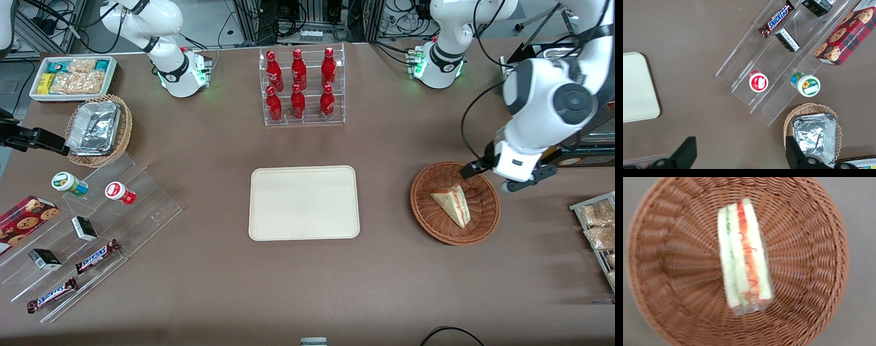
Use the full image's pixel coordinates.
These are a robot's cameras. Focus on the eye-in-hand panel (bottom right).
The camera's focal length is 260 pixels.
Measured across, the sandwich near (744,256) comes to 2 inches.
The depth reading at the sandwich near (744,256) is 11 inches.
